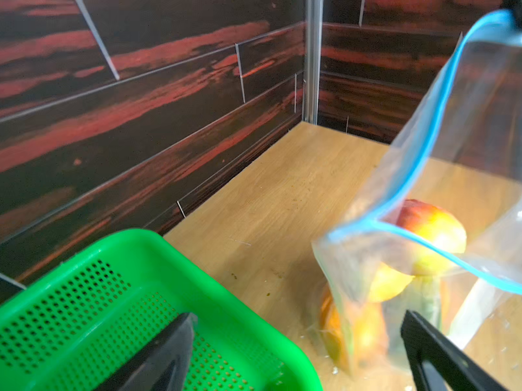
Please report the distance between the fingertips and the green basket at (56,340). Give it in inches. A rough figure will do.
15 in
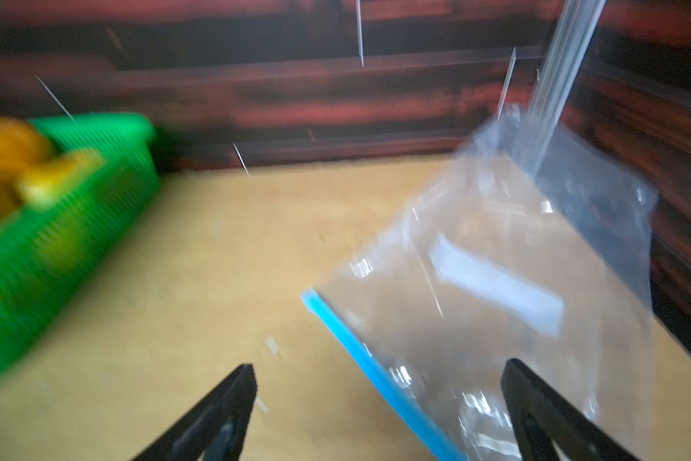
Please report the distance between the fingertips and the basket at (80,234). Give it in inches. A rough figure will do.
15 in
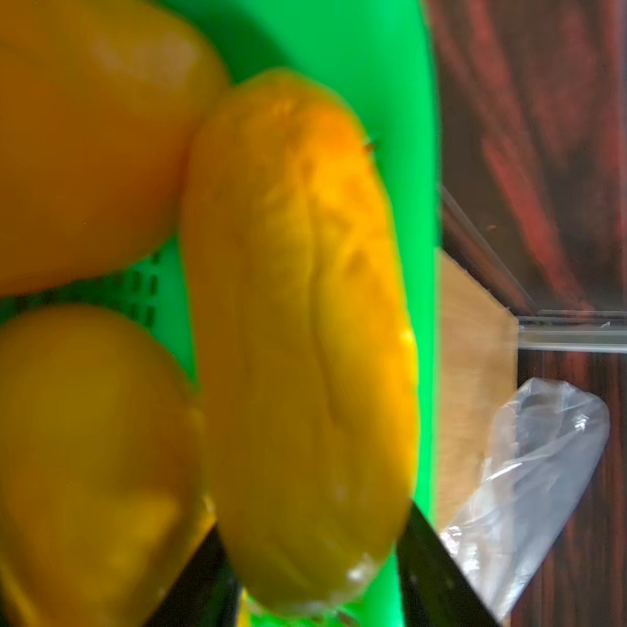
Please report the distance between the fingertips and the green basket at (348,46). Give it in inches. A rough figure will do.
5 in
